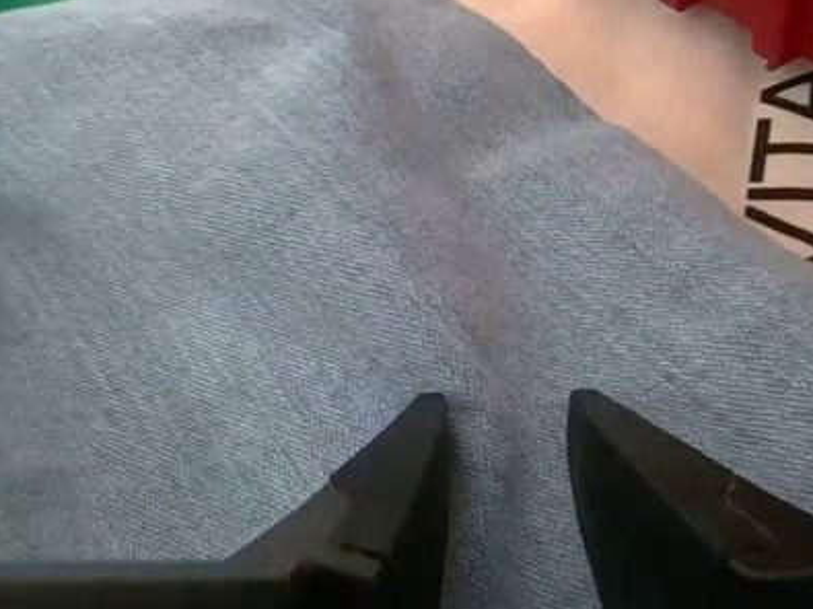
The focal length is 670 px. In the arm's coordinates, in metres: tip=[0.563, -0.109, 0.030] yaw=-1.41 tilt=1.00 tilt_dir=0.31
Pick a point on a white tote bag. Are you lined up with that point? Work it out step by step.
White tote bag: pixel (809, 177)
Going straight down, the gripper lands at: (504, 445)
Gap right in the picture ≈ 0.073 m
Gap up in the picture ≈ 0.070 m
Picture right, in the arm's axes = (cos(yaw), sin(yaw)) = (cos(-1.41), sin(-1.41)) = (0.160, -0.987)
Picture up, in the arm's axes = (-sin(yaw), cos(yaw)) = (0.987, 0.160)
Move = gap right × picture right + gap up × picture up = 0.073 × (0.160, -0.987) + 0.070 × (0.987, 0.160) = (0.081, -0.061) m
New position = tip + move = (0.563, -0.109) + (0.081, -0.061) = (0.644, -0.170) m
Distance to move = √(0.081² + (-0.061)²) = 0.101 m
Lined up (within 0.02 m)? 0.101 ≥ 0.02, so no
